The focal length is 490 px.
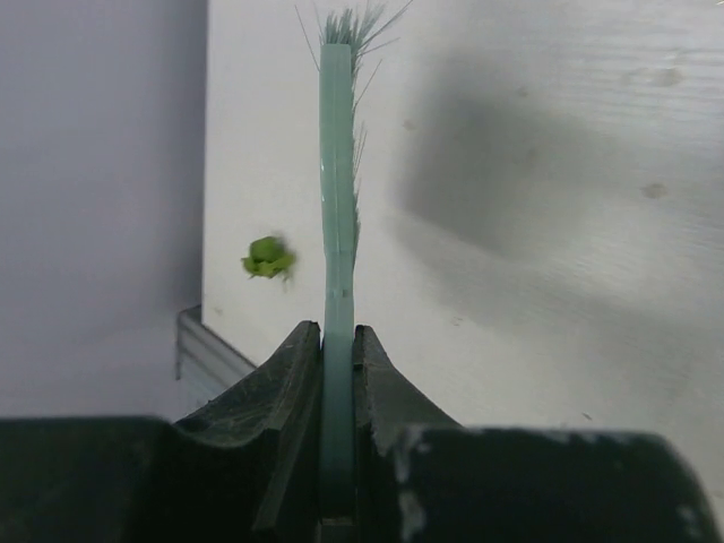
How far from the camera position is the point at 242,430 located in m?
0.069

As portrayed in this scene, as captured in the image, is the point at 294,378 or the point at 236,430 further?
the point at 294,378

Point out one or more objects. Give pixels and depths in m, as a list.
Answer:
- brush (337, 170): 0.134 m

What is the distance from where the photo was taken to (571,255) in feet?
0.795

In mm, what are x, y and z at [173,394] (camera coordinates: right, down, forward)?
(-225, 147, 577)

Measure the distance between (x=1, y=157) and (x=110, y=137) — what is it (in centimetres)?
8.3

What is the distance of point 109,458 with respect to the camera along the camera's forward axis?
0.031 meters

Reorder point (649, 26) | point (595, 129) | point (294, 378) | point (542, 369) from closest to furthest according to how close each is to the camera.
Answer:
point (294, 378) → point (649, 26) → point (595, 129) → point (542, 369)

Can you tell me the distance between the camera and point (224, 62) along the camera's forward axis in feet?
1.342

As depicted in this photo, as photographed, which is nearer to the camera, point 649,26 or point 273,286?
point 649,26

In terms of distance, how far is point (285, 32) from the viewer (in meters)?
0.353

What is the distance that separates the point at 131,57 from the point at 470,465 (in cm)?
47.4

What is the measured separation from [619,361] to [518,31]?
16.8 centimetres

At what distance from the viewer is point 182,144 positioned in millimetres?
470

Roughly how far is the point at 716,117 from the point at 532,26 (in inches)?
3.59

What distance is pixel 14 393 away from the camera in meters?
0.441

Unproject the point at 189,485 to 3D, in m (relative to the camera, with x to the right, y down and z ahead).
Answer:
(-0.014, 0.017, 0.039)

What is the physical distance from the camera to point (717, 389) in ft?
0.689
